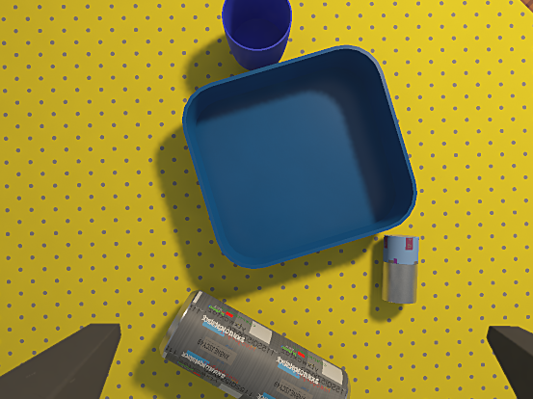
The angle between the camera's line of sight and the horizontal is 89 degrees.
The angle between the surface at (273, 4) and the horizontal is 88 degrees.
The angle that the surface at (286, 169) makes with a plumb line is 90 degrees.
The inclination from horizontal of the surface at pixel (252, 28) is 0 degrees.
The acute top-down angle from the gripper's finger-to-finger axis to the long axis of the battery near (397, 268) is 88 degrees.
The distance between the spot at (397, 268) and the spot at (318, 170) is 0.10 m.
